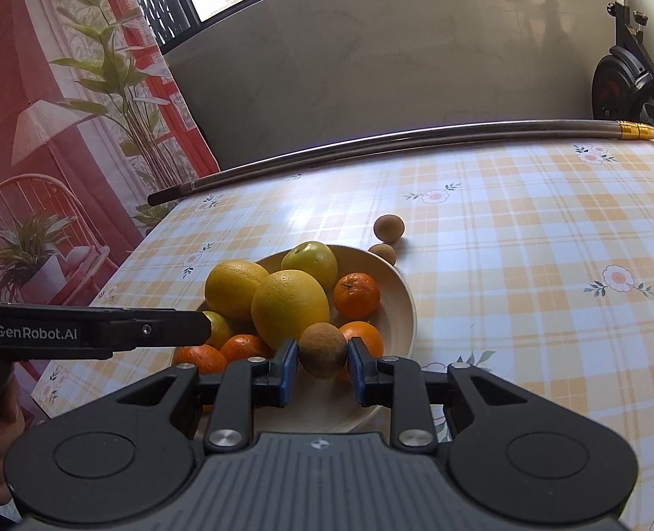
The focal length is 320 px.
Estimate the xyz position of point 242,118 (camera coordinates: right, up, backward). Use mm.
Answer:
(-439, 770, -1530)

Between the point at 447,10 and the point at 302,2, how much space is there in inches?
24.14

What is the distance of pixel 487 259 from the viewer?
0.25 m

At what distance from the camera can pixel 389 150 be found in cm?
47.4

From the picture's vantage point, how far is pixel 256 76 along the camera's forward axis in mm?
1357

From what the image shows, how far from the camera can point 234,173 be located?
586mm

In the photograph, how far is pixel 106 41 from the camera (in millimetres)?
627

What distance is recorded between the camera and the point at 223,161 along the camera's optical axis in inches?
68.44

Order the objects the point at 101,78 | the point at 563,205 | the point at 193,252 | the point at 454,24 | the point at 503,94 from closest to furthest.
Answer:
the point at 563,205 < the point at 193,252 < the point at 101,78 < the point at 454,24 < the point at 503,94

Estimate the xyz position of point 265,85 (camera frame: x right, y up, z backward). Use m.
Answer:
(-0.293, 0.874, -1.378)

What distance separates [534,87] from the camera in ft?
3.39

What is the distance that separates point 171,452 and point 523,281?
0.25m

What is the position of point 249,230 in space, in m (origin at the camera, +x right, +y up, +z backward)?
(-0.102, 0.047, -0.423)

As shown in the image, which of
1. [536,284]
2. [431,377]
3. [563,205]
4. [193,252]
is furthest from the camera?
[193,252]

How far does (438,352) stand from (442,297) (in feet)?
0.17

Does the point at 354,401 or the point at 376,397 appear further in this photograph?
the point at 354,401

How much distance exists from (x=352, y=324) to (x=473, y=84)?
1377 millimetres

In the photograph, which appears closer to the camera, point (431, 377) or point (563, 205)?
point (431, 377)

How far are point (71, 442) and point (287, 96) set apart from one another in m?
1.60

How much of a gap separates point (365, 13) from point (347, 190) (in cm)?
114.0

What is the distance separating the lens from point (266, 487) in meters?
0.04

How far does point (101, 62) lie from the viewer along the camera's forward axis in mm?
640

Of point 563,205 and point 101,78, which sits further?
point 101,78
